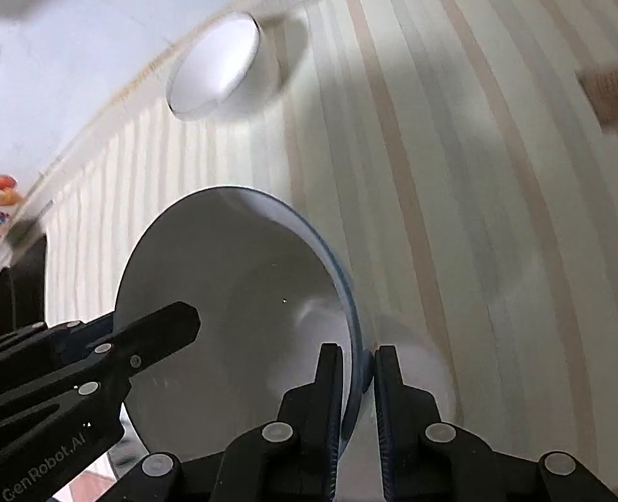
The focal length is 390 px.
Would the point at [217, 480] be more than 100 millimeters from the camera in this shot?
Nope.

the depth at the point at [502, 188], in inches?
8.7 inches.

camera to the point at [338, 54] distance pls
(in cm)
31.2 centimeters.

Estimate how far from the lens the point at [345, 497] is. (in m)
0.234 meters.

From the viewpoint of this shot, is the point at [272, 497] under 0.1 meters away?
Yep.

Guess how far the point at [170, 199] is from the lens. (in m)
0.390 meters.

